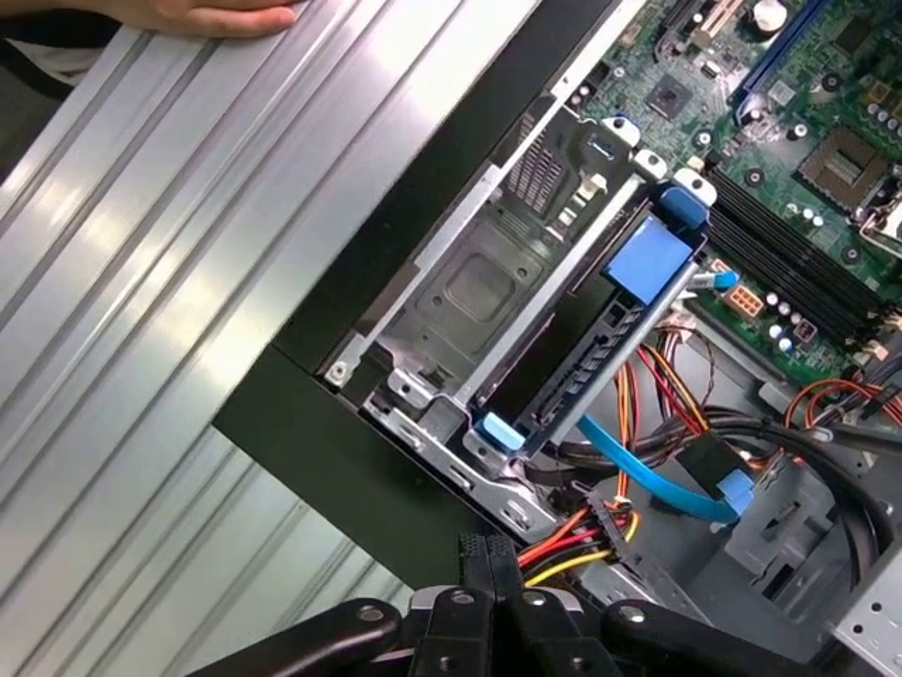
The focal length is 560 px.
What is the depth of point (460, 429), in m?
0.209
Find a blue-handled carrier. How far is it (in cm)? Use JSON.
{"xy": [649, 260], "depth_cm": 20.4}
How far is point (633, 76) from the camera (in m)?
0.345
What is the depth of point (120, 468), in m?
0.376
